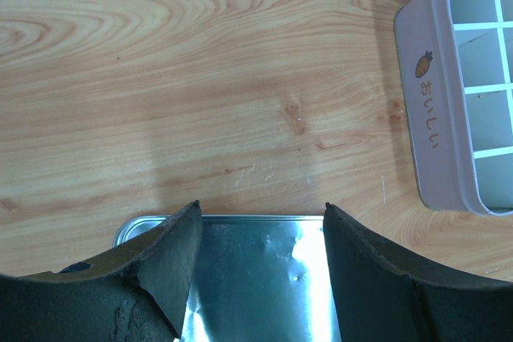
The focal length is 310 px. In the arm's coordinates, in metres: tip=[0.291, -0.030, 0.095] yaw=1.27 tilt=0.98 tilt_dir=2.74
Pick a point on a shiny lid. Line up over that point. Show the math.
Shiny lid: pixel (263, 271)
Spot straight below the gripper: (243, 206)
Offset right in the picture ≈ 0.017 m
Offset up in the picture ≈ -0.048 m
Picture right, in the arm's axes = (cos(yaw), sin(yaw)) = (cos(1.27), sin(1.27)) = (0.296, 0.955)
Picture up, in the arm's axes = (-sin(yaw), cos(yaw)) = (-0.955, 0.296)
Move = offset right * picture right + offset up * picture up = 0.017 * (0.296, 0.955) + (-0.048) * (-0.955, 0.296) = (0.051, 0.002) m
New position = tip + move = (0.291, -0.030) + (0.051, 0.002) = (0.342, -0.028) m
Distance to move = sqrt(0.051^2 + 0.002^2) = 0.051 m
Lined up already (within 0.02 m)? 0.051 >= 0.02, so no
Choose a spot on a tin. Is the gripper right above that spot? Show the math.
Tin: pixel (427, 128)
Spot straight below the gripper: (243, 206)
Offset right in the picture ≈ 0.143 m
Offset up in the picture ≈ 0.063 m
Picture right, in the arm's axes = (cos(yaw), sin(yaw)) = (cos(1.27), sin(1.27)) = (0.296, 0.955)
Picture up, in the arm's axes = (-sin(yaw), cos(yaw)) = (-0.955, 0.296)
Move = offset right * picture right + offset up * picture up = 0.143 * (0.296, 0.955) + 0.063 * (-0.955, 0.296) = (-0.018, 0.155) m
New position = tip + move = (0.291, -0.030) + (-0.018, 0.155) = (0.273, 0.125) m
Distance to move = sqrt((-0.018)^2 + 0.155^2) = 0.156 m
Lined up (within 0.02 m)? 0.156 >= 0.02, so no
